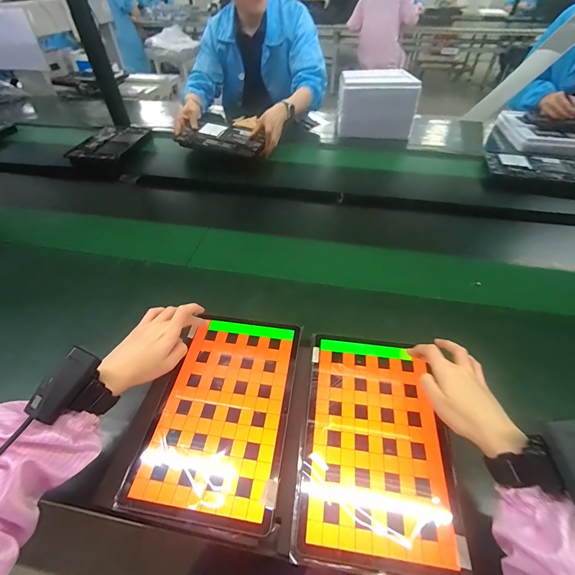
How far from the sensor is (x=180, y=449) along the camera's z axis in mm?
357

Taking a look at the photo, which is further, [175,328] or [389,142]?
[389,142]

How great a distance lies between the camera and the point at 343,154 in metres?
1.076

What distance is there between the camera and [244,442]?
361 millimetres

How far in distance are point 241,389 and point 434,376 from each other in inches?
9.43

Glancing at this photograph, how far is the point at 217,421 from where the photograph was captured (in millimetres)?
377

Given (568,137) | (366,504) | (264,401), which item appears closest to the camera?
(366,504)

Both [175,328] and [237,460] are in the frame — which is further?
[175,328]

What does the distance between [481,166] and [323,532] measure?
1.012m

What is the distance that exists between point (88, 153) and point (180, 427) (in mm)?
876

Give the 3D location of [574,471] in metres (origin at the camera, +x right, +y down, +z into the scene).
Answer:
(0.223, 0.143, 0.237)

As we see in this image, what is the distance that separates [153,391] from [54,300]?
1.091 ft

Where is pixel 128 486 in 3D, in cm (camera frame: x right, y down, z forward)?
(-17.4, 21.8, 33.5)

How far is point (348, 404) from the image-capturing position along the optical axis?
1.275 feet

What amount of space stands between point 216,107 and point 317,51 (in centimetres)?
47.5

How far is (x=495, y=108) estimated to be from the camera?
1.017 metres

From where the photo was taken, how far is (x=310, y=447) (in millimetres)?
357

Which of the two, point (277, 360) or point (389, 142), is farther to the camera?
point (389, 142)

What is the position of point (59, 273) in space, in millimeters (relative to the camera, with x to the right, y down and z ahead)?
(-439, -26, 588)

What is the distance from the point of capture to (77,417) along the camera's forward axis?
315 mm

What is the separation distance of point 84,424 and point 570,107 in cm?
141.5

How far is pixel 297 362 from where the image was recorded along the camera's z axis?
42.7cm

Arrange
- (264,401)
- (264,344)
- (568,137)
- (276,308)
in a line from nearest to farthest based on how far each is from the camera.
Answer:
(264,401) → (264,344) → (276,308) → (568,137)
